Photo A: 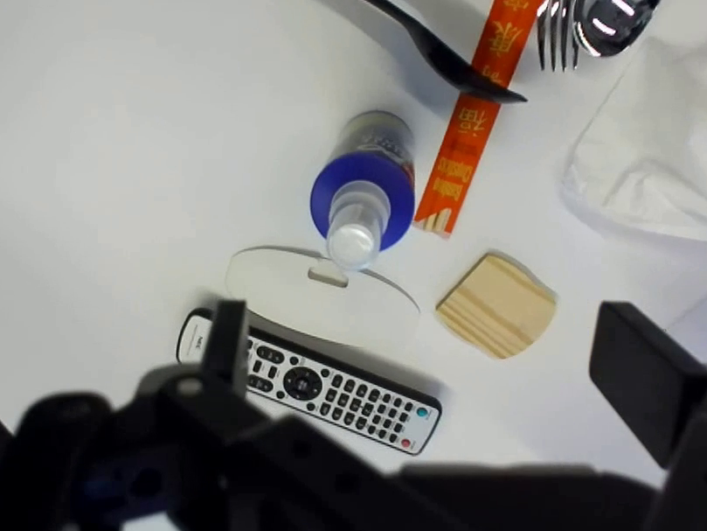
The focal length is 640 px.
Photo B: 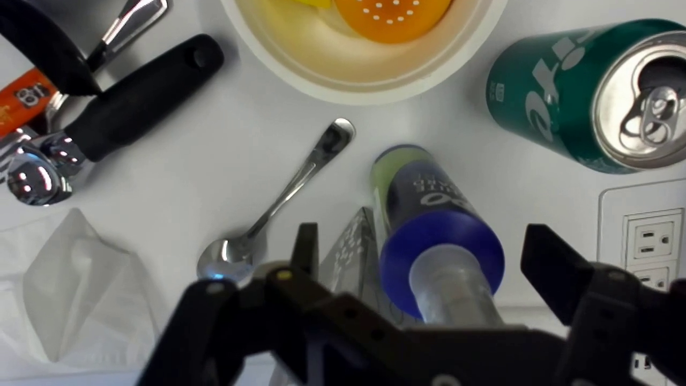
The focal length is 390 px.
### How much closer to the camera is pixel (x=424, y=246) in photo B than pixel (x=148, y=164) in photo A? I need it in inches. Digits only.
12.0

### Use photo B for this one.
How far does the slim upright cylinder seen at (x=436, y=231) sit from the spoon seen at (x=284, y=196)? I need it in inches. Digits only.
6.6

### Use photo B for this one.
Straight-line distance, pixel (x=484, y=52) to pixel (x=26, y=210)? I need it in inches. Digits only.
14.3

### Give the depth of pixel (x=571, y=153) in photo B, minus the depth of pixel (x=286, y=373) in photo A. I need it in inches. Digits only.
-12.2

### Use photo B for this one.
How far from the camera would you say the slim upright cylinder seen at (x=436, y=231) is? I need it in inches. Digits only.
6.0

